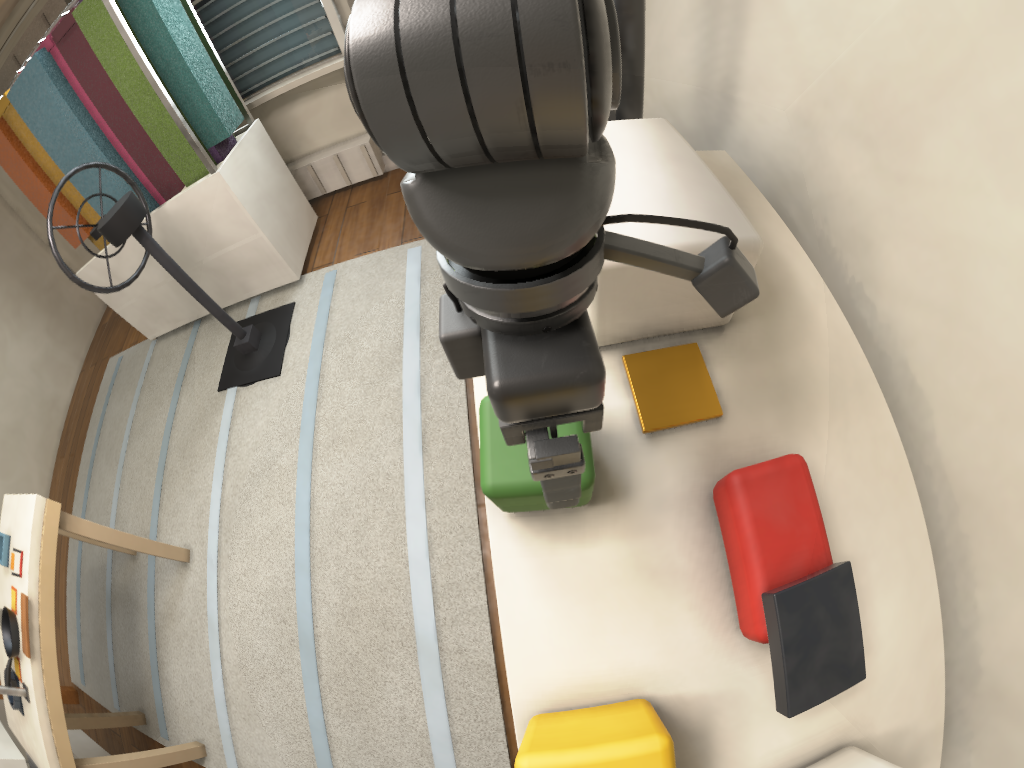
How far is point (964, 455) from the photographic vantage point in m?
0.250

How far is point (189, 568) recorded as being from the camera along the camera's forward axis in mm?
1212

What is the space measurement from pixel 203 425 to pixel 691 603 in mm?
2045

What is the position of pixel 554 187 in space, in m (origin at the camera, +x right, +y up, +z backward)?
(0.013, 0.061, -0.115)

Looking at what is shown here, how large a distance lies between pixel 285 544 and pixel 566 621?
1308mm

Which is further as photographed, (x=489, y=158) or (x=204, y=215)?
(x=204, y=215)

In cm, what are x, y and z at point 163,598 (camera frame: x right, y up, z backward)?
(-157.3, -96.8, -115.3)

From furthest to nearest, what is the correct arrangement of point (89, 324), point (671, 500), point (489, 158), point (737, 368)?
point (89, 324) > point (737, 368) > point (671, 500) > point (489, 158)

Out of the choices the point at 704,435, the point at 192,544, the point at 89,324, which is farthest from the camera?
the point at 89,324

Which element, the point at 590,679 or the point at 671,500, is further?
the point at 671,500

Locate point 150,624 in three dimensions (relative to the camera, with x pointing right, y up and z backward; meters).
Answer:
(-1.674, -1.114, -1.088)

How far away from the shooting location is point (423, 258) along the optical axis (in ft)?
5.728

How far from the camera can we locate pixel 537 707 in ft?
0.927

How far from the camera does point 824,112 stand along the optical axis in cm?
36.3

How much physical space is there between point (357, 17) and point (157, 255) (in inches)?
65.98

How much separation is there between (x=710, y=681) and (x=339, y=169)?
104.04 inches

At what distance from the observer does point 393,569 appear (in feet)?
3.764

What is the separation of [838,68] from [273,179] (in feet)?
7.070

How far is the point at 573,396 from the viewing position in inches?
6.24

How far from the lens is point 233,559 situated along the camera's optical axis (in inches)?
47.86

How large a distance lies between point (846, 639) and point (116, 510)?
2.778 metres

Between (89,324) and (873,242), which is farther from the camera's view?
(89,324)

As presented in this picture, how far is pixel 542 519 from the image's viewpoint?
0.366m
